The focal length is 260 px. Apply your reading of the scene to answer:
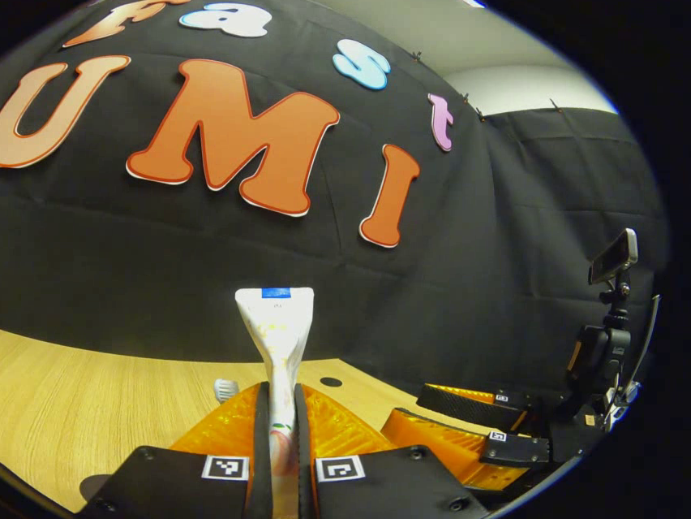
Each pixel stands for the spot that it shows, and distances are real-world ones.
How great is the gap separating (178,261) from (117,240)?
5.18 inches

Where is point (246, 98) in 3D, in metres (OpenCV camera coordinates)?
(-0.175, -0.383, 0.412)

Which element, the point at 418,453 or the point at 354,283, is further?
the point at 354,283

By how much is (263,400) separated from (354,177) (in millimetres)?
625

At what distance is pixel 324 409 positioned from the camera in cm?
10.4

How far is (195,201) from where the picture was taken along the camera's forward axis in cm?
40.8

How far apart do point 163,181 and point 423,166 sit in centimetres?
78.4

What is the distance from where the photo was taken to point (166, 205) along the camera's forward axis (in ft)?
1.229

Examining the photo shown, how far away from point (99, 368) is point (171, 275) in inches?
11.21

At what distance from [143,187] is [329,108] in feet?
1.548

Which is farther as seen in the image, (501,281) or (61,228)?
(501,281)

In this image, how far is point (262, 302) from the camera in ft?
0.466

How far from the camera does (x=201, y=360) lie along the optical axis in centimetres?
49.0

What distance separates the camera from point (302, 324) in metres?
0.140

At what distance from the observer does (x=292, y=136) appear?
1.633 feet

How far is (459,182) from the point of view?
93.5cm

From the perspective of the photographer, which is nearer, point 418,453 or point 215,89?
point 418,453

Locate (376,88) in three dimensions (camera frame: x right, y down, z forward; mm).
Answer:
(139, -590, 636)

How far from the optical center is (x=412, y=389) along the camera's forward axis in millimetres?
806

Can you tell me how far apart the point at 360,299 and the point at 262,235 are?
373 mm

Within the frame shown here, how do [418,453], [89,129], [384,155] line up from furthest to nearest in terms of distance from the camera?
[384,155]
[89,129]
[418,453]

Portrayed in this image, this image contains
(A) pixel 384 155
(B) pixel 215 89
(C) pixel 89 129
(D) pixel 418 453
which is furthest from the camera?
(A) pixel 384 155

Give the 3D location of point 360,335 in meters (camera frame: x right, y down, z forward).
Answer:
(0.056, 0.273, 0.801)
